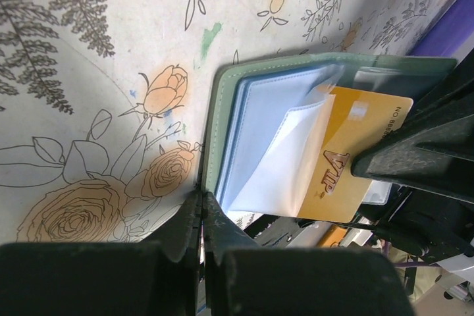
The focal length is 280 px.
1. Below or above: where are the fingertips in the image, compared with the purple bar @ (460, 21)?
below
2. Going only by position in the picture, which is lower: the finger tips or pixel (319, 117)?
the finger tips
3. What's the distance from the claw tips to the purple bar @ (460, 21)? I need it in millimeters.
329
